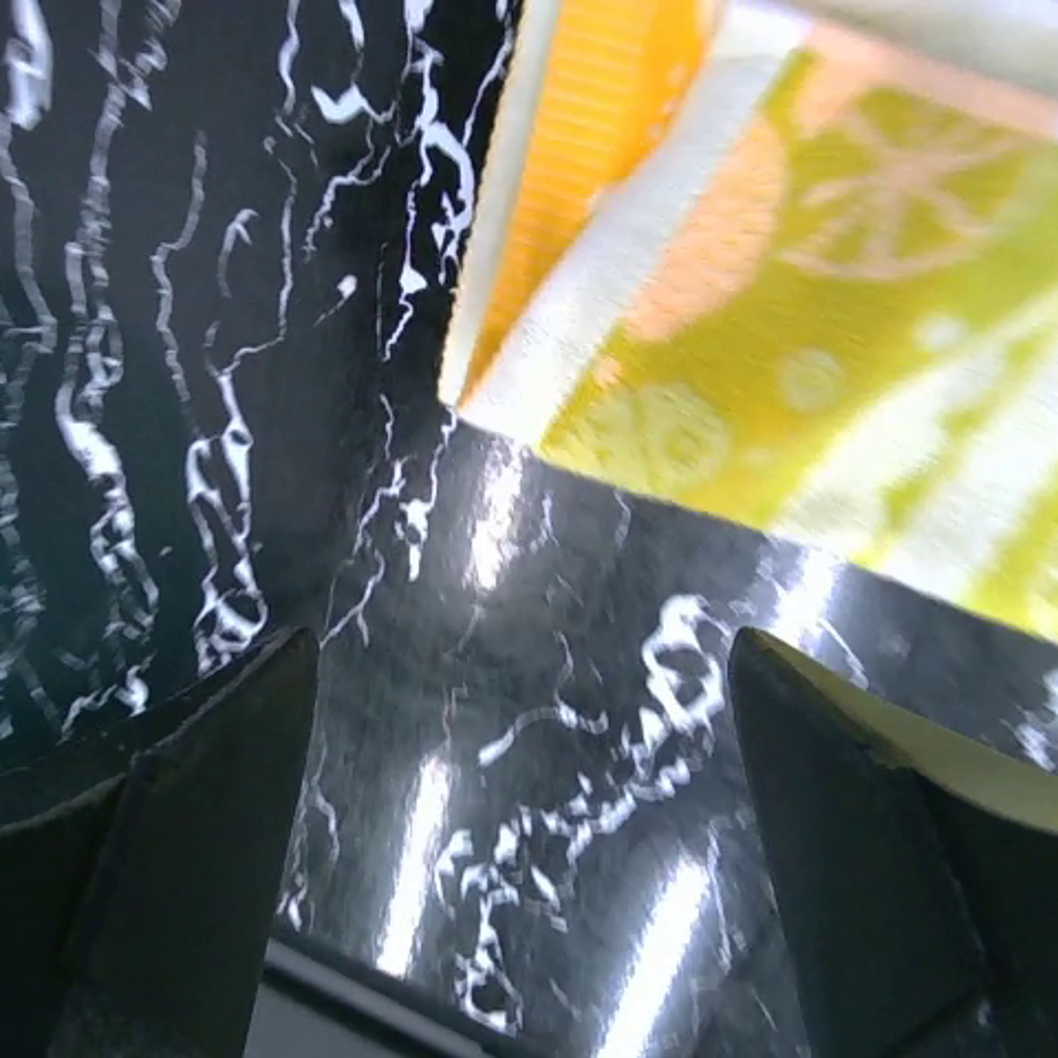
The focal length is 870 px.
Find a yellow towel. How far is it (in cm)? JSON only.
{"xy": [891, 320], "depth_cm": 17.2}
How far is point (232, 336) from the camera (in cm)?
27.0
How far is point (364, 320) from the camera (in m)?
0.253
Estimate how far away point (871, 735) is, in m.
0.096
